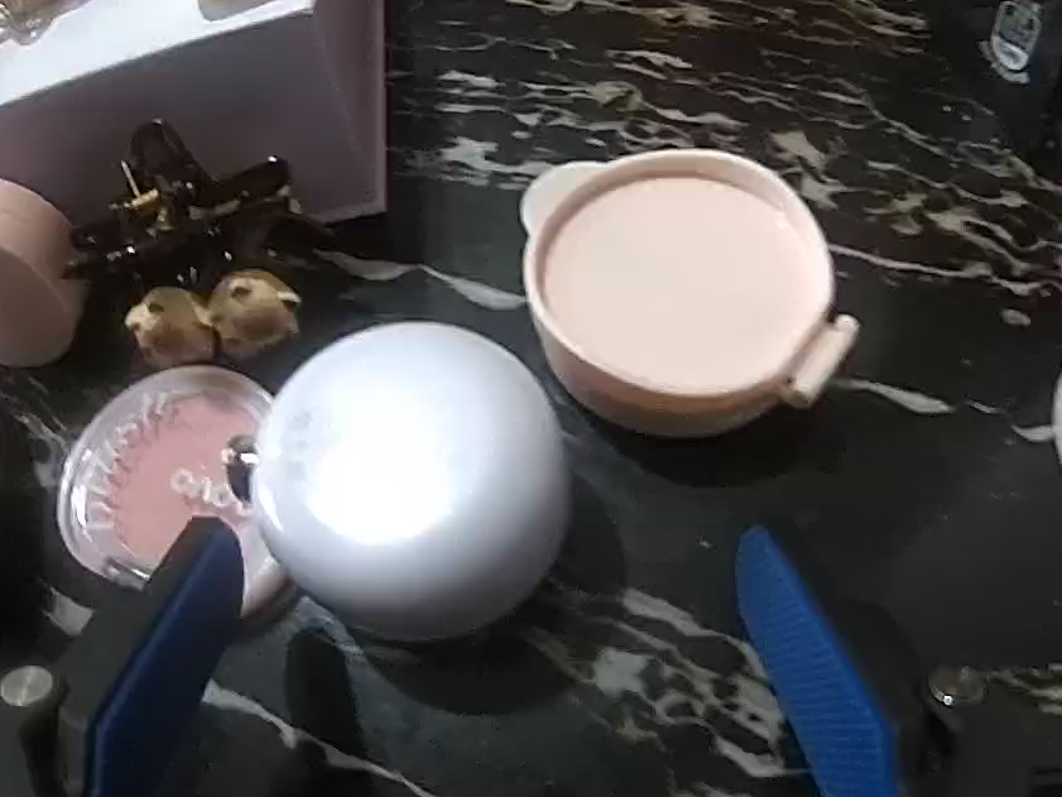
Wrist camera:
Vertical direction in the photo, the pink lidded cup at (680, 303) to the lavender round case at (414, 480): down.
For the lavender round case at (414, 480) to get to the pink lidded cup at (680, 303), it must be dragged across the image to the right.
